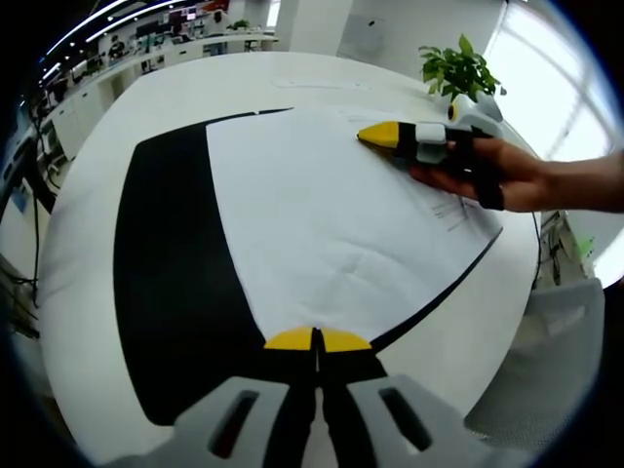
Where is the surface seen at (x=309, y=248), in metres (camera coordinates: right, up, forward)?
(-0.003, -0.010, 0.149)

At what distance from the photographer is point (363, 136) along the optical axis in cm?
21.1

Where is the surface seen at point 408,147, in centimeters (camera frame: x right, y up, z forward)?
(9.9, 9.2, 18.8)

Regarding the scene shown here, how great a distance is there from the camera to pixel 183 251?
131mm

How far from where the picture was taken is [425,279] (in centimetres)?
15.0

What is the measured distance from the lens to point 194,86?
1.029ft

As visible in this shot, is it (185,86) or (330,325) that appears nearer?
(330,325)

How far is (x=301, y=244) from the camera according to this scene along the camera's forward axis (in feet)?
0.49

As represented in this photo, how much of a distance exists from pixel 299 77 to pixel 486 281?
54.8cm

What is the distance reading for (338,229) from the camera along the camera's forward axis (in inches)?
6.39

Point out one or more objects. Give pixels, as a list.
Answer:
- potted plant (453, 65)

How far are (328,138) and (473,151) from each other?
0.559 feet

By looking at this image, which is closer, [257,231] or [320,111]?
[257,231]

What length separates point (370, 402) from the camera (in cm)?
4.8

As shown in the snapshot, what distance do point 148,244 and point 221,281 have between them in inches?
2.95

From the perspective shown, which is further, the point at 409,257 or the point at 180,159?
the point at 180,159

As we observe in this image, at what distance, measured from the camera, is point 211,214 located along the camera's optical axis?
0.15 m

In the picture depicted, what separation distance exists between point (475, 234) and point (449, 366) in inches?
6.13
